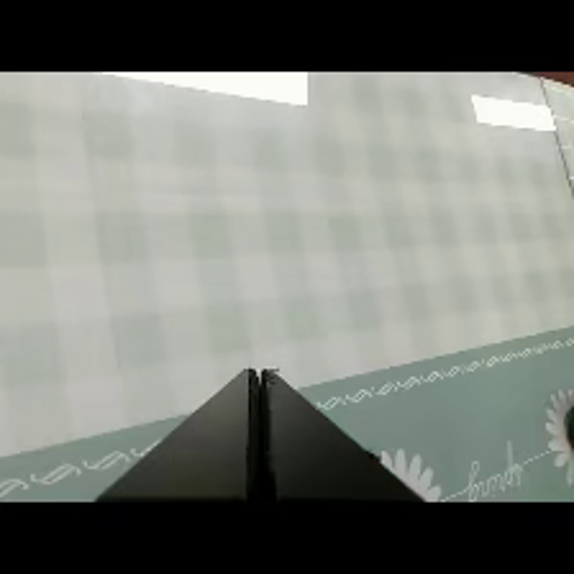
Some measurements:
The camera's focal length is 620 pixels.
### Nearer to camera: point (401, 111), or point (26, 285)?
Point (26, 285)

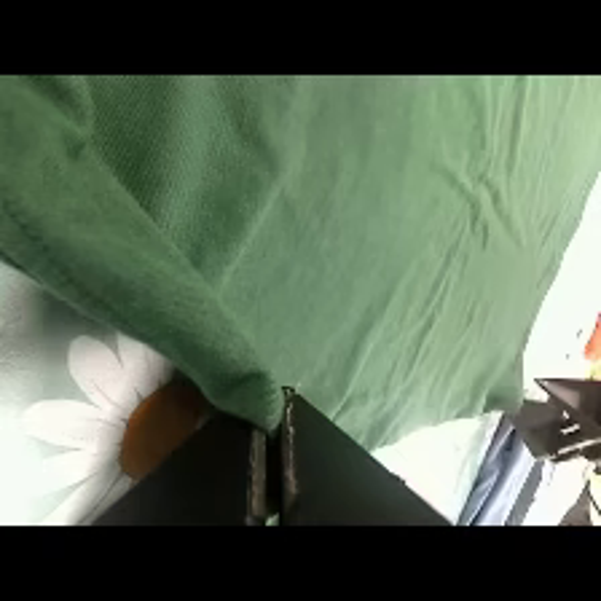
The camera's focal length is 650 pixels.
### Nearer to camera: point (55, 162), or point (100, 465)?
Point (55, 162)

